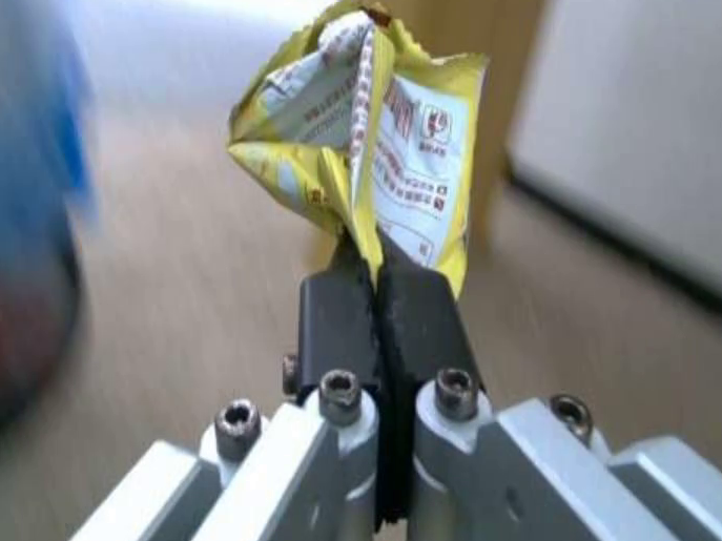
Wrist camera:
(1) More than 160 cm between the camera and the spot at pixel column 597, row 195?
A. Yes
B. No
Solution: B
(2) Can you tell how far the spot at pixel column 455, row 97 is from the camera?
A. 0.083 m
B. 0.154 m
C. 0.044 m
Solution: B
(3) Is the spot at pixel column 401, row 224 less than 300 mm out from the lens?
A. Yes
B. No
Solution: A
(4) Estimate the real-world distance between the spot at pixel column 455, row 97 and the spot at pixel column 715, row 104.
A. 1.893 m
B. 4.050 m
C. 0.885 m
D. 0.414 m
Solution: C
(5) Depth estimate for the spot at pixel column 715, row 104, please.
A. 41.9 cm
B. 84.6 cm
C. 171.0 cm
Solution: B
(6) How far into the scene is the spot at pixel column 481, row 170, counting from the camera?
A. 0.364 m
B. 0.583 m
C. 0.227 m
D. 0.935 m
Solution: D
